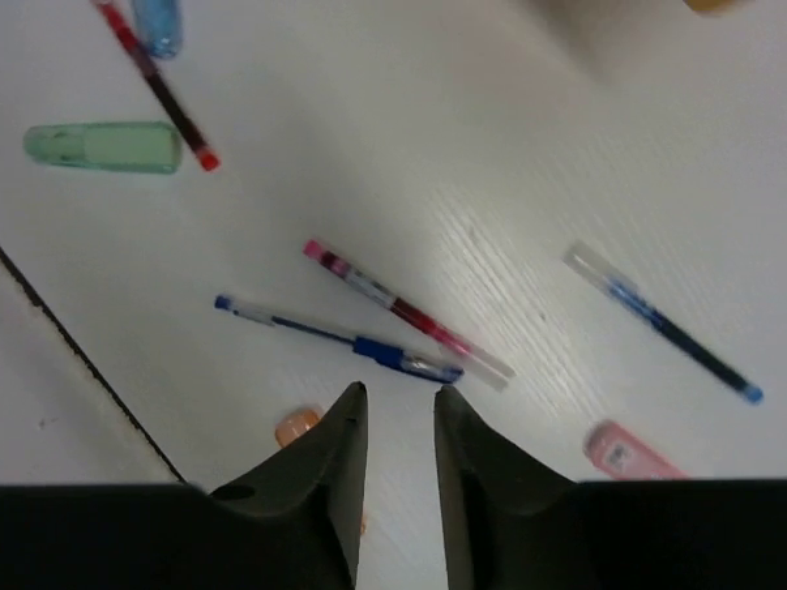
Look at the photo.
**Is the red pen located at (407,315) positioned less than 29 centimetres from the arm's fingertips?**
yes

